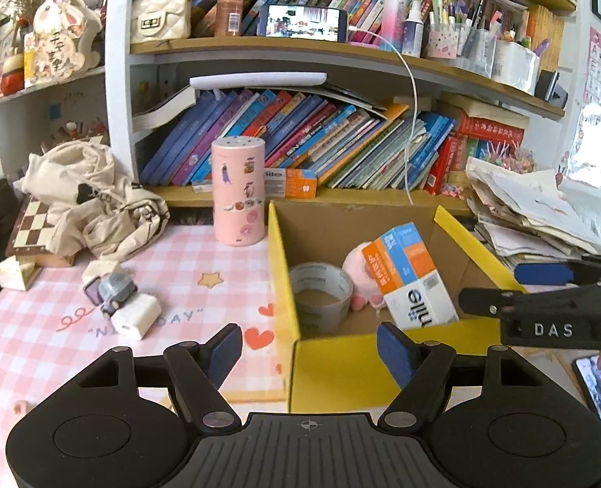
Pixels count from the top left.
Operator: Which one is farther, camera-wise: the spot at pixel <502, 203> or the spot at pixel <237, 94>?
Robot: the spot at pixel <237, 94>
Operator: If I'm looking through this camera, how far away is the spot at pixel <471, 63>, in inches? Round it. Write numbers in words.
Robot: seventeen inches
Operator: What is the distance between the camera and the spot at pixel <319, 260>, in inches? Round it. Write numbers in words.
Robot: seventeen inches
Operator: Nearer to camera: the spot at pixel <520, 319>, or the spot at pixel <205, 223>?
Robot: the spot at pixel <520, 319>
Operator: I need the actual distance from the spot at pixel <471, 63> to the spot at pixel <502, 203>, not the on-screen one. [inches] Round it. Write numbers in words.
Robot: ten inches
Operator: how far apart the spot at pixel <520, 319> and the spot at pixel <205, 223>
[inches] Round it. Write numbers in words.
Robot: twenty-one inches
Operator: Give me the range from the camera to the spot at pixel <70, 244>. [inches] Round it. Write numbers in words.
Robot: fifteen inches
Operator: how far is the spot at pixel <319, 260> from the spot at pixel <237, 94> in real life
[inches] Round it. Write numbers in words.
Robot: fourteen inches
